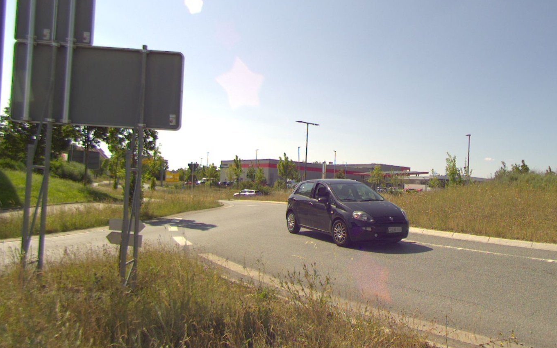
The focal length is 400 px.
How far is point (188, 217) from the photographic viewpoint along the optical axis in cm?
1487

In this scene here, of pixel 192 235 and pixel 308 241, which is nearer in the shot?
pixel 308 241

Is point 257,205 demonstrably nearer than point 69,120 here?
No

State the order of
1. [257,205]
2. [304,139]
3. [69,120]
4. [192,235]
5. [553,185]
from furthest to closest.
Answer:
[304,139] → [257,205] → [553,185] → [192,235] → [69,120]

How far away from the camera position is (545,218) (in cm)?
1115

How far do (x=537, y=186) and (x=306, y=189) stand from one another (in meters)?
9.76

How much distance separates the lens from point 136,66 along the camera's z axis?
4865 mm

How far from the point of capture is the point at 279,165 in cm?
6750

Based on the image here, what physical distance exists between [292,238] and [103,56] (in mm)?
5863

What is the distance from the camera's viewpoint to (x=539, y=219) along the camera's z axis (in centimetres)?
1116

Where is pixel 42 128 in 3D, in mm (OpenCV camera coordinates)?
(-2605, -494, 4804)

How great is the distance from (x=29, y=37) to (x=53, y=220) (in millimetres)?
8225

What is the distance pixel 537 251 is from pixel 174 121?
730 centimetres

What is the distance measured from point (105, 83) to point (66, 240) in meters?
5.74

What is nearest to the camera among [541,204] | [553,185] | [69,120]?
[69,120]

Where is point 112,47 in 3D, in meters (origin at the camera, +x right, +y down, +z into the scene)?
(-1.91, -1.41, 4.93)

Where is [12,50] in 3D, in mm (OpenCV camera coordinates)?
(-3018, -1360, 4956)

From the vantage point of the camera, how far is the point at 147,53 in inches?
195

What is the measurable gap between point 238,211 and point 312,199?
7838mm

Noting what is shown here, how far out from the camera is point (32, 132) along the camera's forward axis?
4601 mm

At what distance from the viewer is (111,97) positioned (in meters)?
4.91

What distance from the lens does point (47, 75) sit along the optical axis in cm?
485

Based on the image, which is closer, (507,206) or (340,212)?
(340,212)
